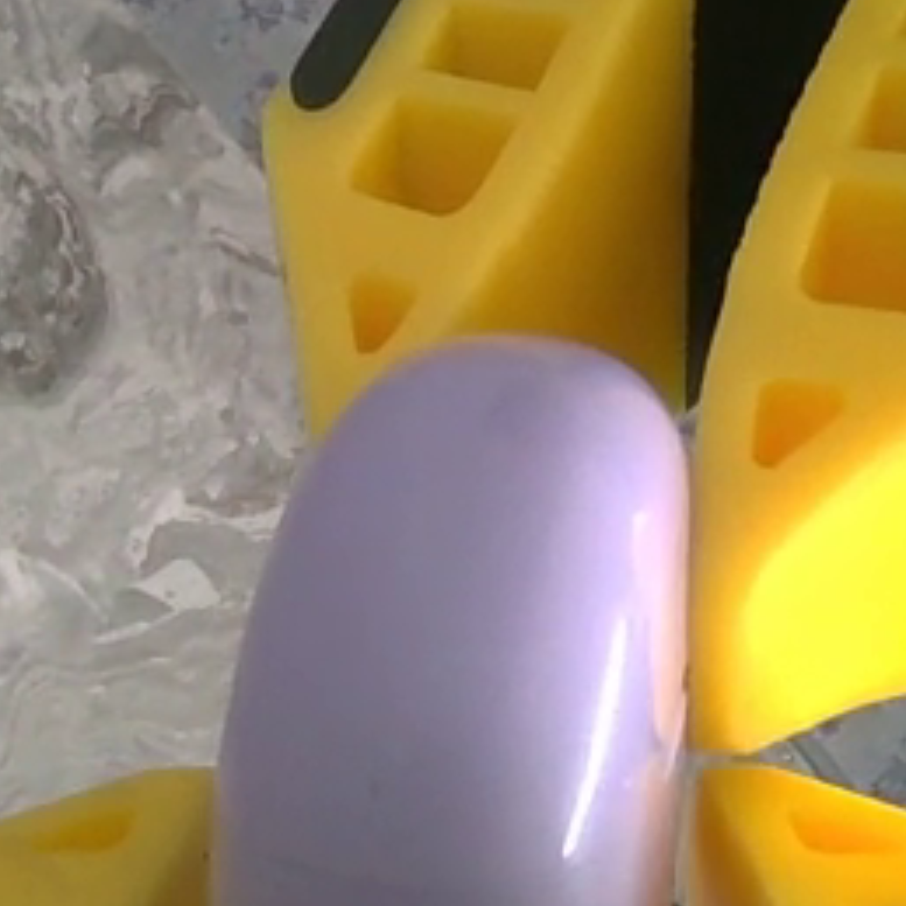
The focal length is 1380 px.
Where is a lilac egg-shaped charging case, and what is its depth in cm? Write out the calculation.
Location: (449, 743)
Opposite edges: (222, 750), (676, 750)
Apparent size = 676 − 222 = 454 px
Real size ≈ 2.3 cm
Distance from the camera = focal length × real size ÷ apparent size = 1380 × 2.3 ÷ 454 = 7.0 cm
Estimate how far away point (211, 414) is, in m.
0.551
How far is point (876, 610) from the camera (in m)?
0.087
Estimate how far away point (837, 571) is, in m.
0.083
